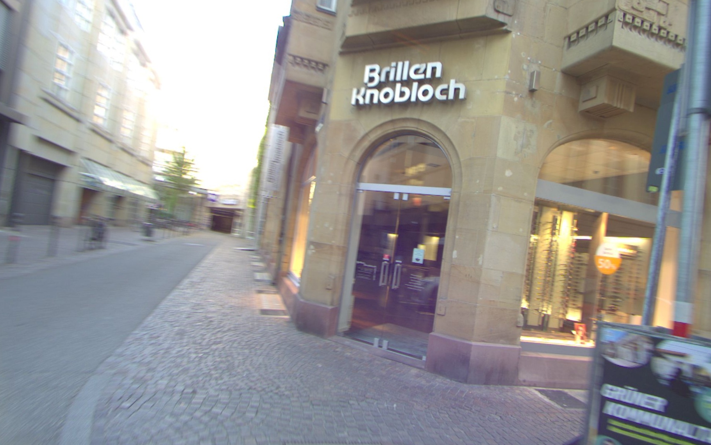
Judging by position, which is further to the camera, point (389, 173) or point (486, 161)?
point (389, 173)

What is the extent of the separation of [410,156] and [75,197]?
21.0 meters

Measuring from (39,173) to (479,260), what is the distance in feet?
70.3

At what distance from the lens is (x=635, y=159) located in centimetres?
647

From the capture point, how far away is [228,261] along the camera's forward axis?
48.3ft

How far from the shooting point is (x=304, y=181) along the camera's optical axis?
9631 millimetres

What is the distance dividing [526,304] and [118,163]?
95.5 ft

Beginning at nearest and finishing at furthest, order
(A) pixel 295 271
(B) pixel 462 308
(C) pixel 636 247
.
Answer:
1. (B) pixel 462 308
2. (C) pixel 636 247
3. (A) pixel 295 271

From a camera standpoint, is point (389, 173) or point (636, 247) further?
point (389, 173)

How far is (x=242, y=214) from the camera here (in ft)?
162

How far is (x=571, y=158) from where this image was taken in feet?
23.1

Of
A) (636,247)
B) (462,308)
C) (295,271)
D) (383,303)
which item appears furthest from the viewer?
(383,303)

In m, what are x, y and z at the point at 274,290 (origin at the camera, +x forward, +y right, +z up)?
(9.18, -1.95, -1.56)

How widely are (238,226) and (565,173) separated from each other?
4553cm

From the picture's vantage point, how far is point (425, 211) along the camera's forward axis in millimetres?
19363

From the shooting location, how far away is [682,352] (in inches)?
231

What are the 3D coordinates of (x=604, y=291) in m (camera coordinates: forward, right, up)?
(6.72, 4.35, -1.16)

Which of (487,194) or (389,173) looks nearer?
(487,194)

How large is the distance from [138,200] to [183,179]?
5.33 meters

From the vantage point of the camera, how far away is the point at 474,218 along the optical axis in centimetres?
483

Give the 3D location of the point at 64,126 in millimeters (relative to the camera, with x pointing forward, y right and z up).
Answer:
(18780, -14109, 4443)

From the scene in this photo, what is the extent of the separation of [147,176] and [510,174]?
120 ft

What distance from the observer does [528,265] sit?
4971mm
